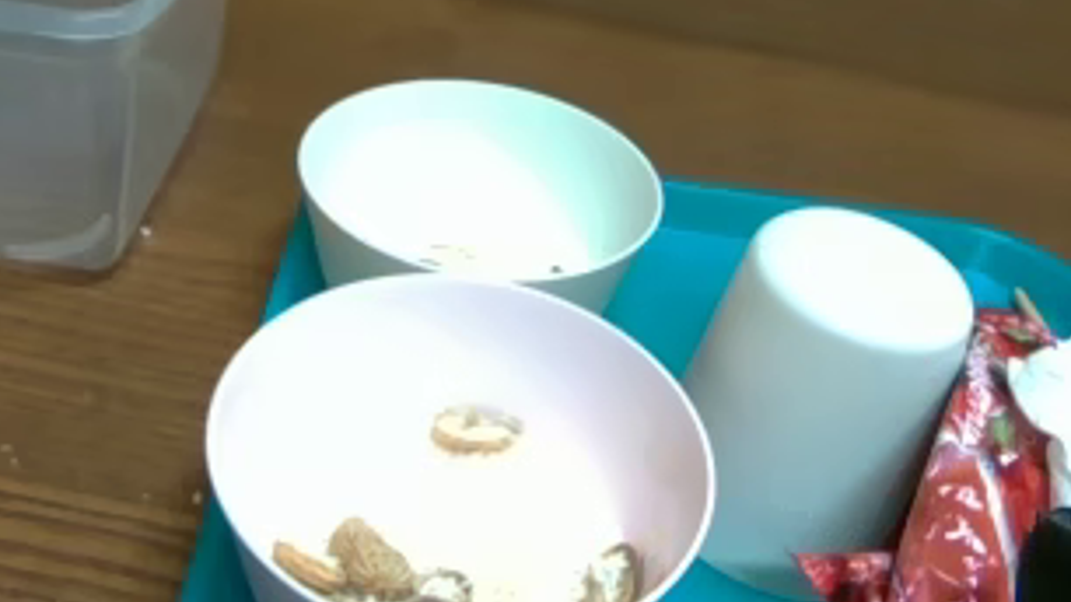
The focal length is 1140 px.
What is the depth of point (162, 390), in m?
0.34
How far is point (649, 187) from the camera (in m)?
0.38
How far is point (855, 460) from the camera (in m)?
0.28
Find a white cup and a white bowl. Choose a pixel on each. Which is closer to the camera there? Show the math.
White cup: at (831, 358), depth ≈ 27.7 cm
White bowl: at (400, 344), depth ≈ 31.1 cm
Compare the depths: 27.7 < 31.1
Closer to the camera: white cup
